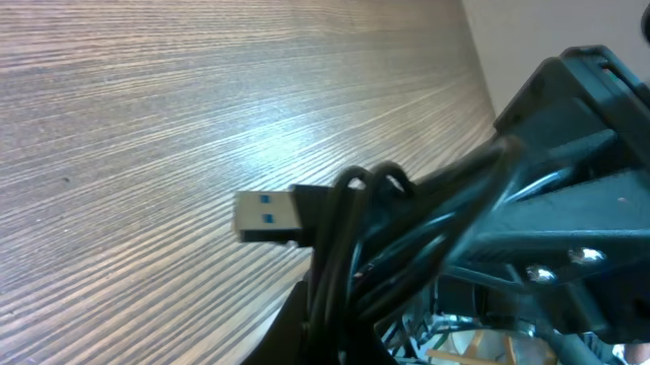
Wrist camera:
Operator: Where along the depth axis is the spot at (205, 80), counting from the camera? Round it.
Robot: Maybe 29 cm.
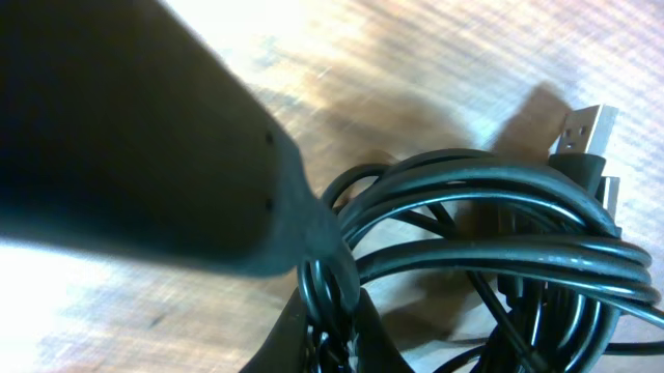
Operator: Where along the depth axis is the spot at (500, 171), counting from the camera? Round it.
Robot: Maybe 7 cm.
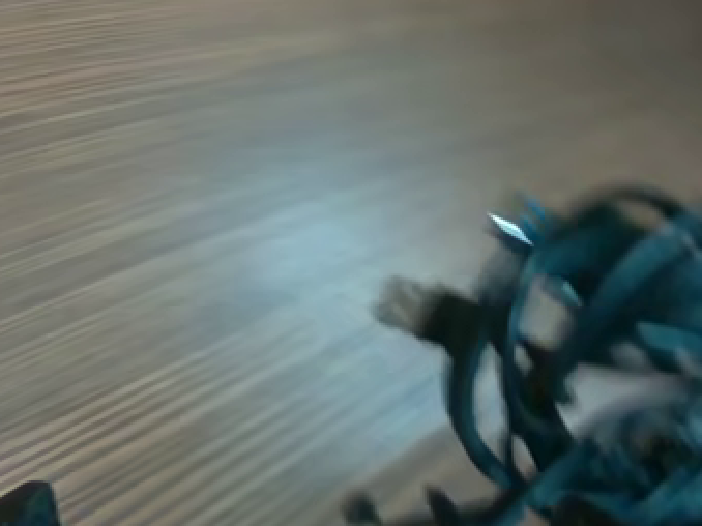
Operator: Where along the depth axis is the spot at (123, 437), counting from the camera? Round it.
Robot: Maybe 28 cm.
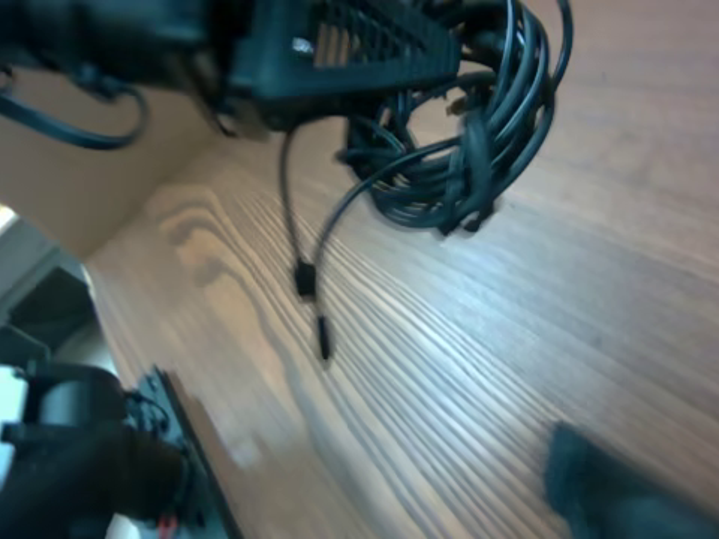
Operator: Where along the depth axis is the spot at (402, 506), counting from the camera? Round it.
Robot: Maybe 32 cm.
